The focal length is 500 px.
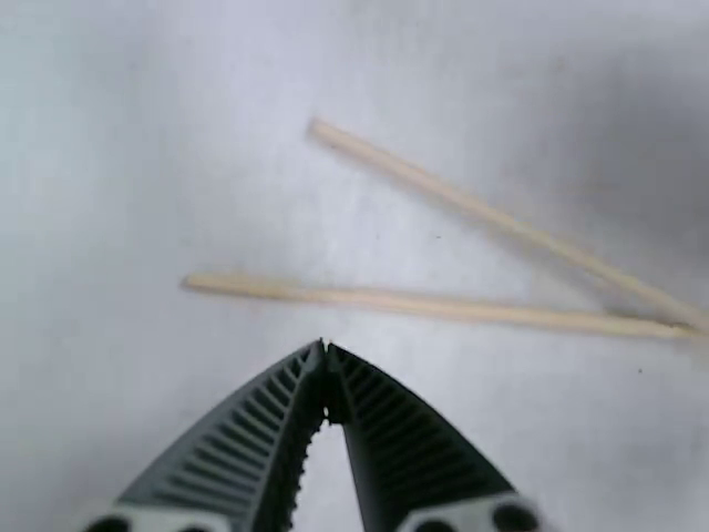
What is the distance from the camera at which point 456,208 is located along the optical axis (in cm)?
16.0

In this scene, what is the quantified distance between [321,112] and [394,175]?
32 mm

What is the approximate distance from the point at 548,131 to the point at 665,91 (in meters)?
0.037

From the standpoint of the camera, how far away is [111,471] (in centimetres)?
16.8

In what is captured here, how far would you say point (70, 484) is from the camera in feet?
0.554

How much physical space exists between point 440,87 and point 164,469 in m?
0.133

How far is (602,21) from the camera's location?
0.158m

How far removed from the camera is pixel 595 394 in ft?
0.510

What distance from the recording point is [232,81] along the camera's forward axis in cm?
16.7

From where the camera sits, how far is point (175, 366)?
0.166 metres

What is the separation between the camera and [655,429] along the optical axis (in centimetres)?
15.4

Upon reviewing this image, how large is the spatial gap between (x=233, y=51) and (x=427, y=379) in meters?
0.124

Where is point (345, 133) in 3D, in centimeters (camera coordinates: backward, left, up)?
(-16.4, -0.1, 4.1)

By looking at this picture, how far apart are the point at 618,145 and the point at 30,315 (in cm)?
19.9

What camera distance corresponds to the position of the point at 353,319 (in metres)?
0.162

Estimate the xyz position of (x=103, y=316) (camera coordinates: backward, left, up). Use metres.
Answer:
(-0.169, 0.080, -0.019)

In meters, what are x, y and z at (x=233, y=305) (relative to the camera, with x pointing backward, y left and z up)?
(-0.165, 0.036, -0.015)

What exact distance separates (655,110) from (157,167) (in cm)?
15.9
